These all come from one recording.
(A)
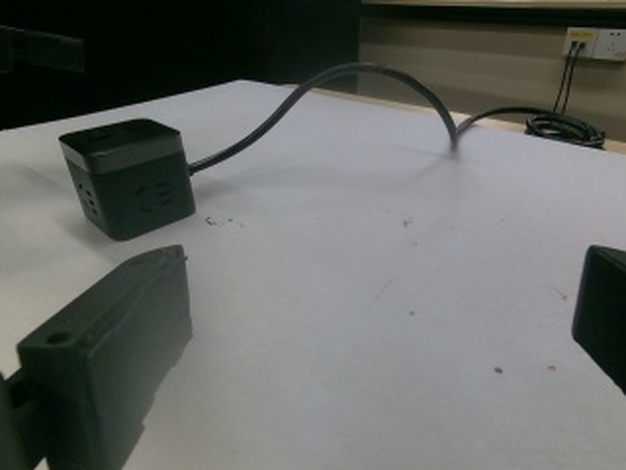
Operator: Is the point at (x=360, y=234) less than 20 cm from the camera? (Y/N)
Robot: N.
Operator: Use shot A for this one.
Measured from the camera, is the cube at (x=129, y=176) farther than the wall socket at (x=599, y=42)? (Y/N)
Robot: N.
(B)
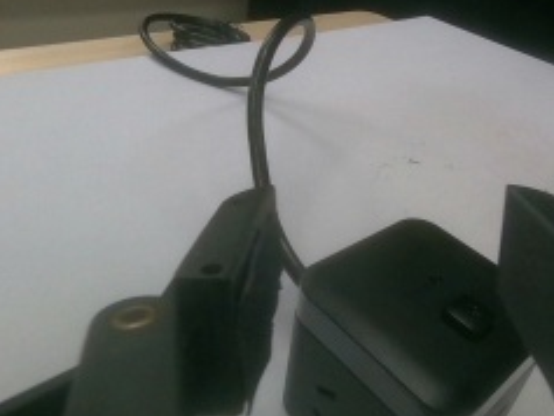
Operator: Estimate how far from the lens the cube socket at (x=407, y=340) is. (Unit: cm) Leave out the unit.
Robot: 12.8
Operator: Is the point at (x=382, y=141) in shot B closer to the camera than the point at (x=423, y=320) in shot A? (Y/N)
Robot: N.
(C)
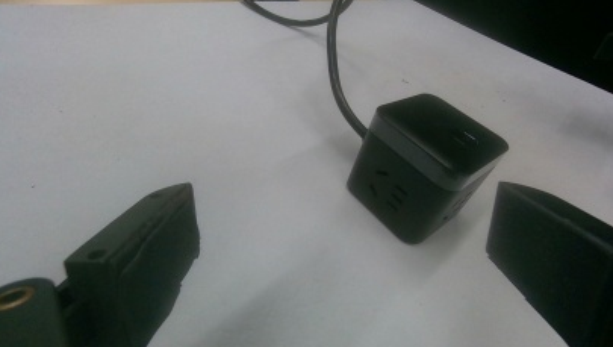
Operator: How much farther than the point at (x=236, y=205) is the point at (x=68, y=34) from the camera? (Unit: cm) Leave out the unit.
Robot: 8.6
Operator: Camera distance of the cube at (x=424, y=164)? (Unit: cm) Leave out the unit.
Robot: 15.8
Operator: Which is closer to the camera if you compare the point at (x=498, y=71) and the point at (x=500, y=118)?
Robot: point at (x=500, y=118)
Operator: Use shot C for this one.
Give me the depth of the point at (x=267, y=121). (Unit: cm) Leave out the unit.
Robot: 24.4
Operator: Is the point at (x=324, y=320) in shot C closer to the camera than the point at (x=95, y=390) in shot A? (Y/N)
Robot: N.
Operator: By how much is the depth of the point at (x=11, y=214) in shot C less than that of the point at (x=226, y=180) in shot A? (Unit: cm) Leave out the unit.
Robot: 19.6
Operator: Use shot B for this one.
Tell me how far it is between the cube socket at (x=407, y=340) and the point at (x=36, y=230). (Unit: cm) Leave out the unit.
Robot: 18.0
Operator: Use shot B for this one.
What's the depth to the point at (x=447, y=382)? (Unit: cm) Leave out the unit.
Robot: 11.8
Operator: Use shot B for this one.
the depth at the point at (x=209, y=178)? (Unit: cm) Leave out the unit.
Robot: 28.4
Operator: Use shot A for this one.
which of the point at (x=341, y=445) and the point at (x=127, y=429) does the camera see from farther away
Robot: point at (x=341, y=445)
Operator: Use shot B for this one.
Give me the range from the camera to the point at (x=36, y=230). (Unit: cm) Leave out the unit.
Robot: 23.9
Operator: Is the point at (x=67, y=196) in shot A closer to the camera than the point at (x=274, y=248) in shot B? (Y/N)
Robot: N.
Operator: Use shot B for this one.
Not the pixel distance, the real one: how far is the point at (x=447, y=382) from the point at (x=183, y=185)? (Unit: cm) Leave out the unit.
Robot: 18.9
